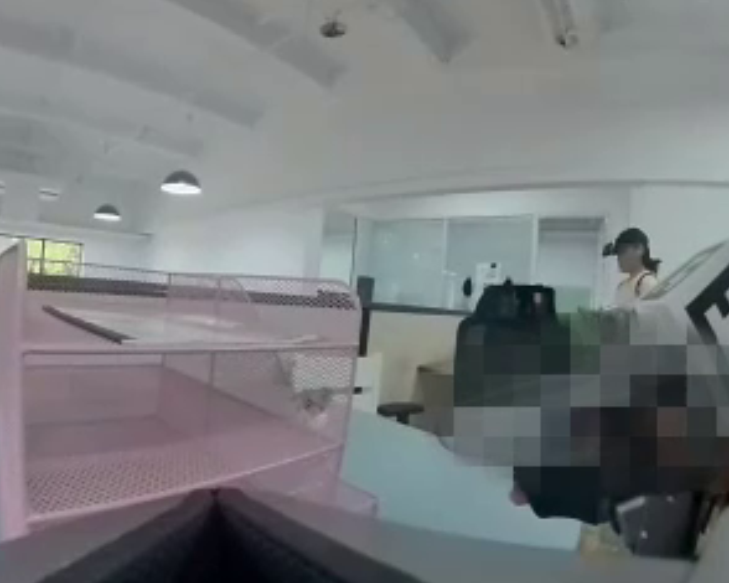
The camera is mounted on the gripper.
<question>Less than 2.4 m between the lens and the spot at pixel (286, 130)? (yes/no)</question>
<answer>no</answer>
<question>Less than 2 m between the lens and the spot at pixel (370, 120)? (yes/no)</question>
<answer>no</answer>
<question>Less than 0.1 m between the lens and the spot at pixel (162, 569)? (yes/no)</question>
<answer>yes</answer>
<question>Less than 0.2 m between the lens and the spot at pixel (323, 482)? (yes/no)</question>
<answer>no</answer>
<question>Less than 2 m between the lens and the spot at pixel (162, 45)? (yes/no)</question>
<answer>no</answer>
